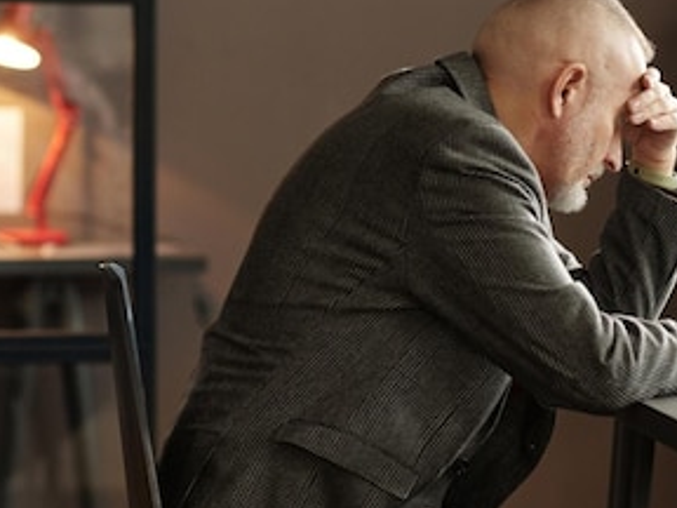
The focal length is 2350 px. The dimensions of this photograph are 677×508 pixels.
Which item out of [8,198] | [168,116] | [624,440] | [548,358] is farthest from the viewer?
[168,116]

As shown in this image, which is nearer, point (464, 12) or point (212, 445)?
point (212, 445)

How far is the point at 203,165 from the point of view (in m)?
6.01

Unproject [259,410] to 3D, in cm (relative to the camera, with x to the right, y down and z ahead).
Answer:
(-9, 18, 269)

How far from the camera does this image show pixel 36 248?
5106 millimetres

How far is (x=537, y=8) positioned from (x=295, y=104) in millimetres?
3085

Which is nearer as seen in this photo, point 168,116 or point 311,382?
point 311,382

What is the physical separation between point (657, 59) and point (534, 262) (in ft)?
11.3

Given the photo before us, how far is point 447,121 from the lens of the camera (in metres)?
2.73

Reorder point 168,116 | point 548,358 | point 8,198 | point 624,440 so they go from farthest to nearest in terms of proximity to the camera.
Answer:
1. point 168,116
2. point 8,198
3. point 624,440
4. point 548,358

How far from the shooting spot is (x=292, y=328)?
274 cm

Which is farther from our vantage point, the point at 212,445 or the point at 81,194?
the point at 81,194

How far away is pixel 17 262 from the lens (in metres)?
5.10

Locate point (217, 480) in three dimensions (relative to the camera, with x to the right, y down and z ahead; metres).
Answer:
(-0.14, 0.26, 2.69)

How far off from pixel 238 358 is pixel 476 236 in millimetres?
333

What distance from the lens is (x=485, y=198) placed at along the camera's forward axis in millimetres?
2649

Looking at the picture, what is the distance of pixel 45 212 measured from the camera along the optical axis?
5.10 metres

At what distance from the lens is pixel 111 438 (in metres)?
5.19

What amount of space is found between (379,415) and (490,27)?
1.83ft

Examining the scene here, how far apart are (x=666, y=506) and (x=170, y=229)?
148 cm

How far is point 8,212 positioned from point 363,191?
245cm

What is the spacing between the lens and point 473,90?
2897 millimetres

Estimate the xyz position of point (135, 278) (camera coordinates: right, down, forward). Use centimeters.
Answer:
(-44, 5, 517)
